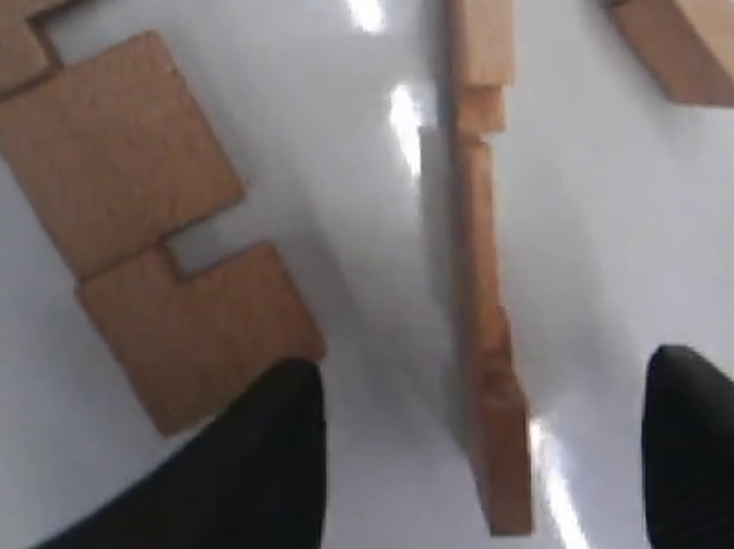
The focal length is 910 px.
Of the spot at pixel <677, 374> and the spot at pixel <524, 157>, the one farther from the camera is the spot at pixel <524, 157>.
Of the spot at pixel <264, 404> and the spot at pixel <520, 229>, the shallower in depth is the spot at pixel <264, 404>.
As far as I can tell, the spot at pixel <554, 65> is 12.9 cm from the camera.
The segment joining the spot at pixel <522, 341> and the spot at pixel <677, 374> has a length of 3.5 cm.
The camera sees the spot at pixel <522, 341> at a depth of 13.8 cm.
The photo places the spot at pixel <478, 319> at a depth of 12.3 cm.
